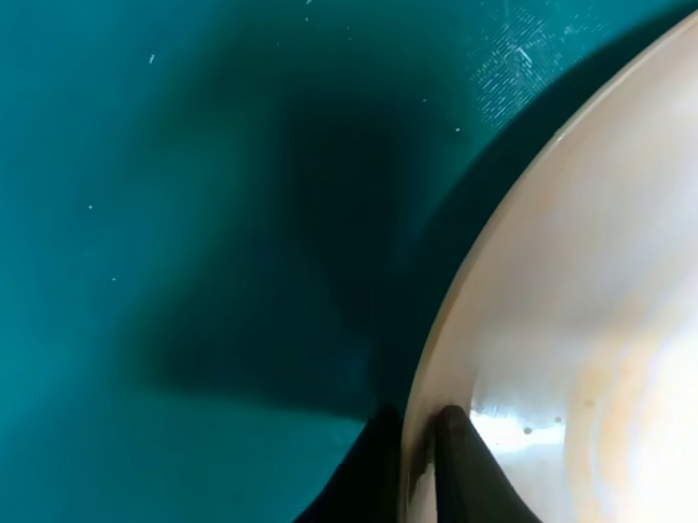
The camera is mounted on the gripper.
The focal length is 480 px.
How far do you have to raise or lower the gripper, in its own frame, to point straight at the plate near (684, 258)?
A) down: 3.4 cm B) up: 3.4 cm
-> B
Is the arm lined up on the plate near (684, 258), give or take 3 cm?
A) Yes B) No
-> B
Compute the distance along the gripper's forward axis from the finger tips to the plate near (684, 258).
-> 0.8 cm
